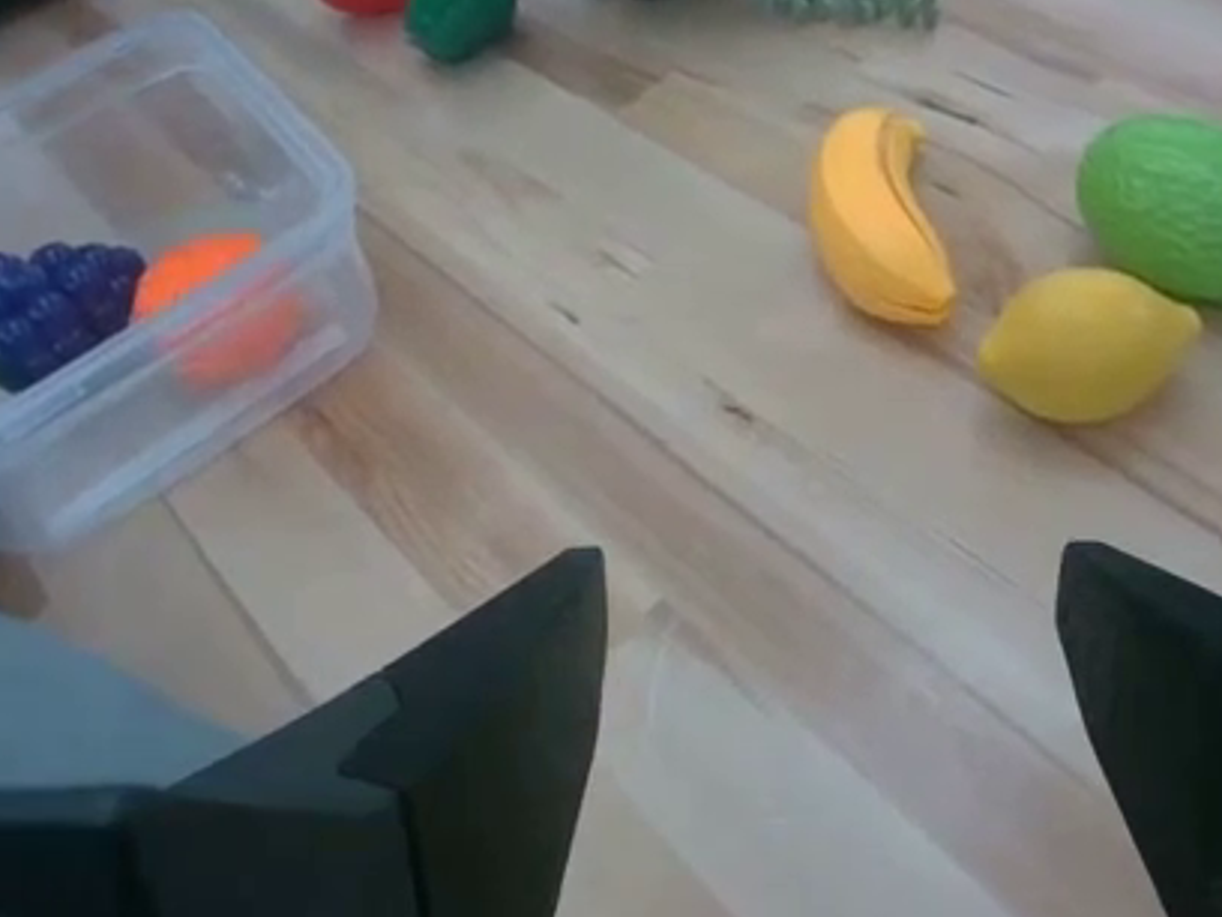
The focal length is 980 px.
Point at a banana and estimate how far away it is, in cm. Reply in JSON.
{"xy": [876, 211], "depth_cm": 30.6}
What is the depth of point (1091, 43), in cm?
38.7
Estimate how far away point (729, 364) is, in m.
0.318
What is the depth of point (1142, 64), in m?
0.375
